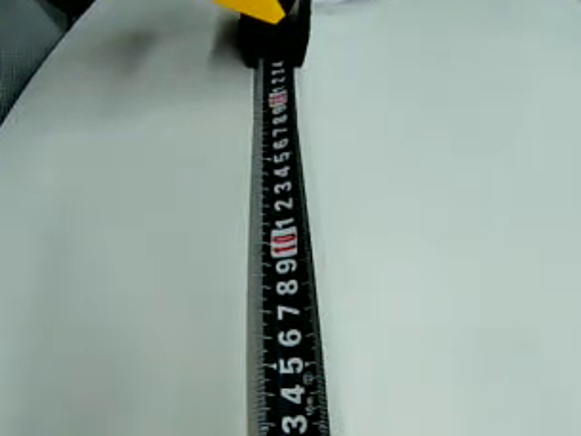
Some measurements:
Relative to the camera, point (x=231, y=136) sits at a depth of 0.216 m.
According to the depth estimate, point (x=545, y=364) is 0.141 m from the camera.
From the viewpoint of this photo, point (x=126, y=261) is 0.168 m away.
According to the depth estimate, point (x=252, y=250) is 0.172 m from the camera.
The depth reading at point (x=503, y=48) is 0.305 m.
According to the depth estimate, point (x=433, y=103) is 0.240 m from the camera.
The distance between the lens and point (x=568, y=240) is 0.181 m.
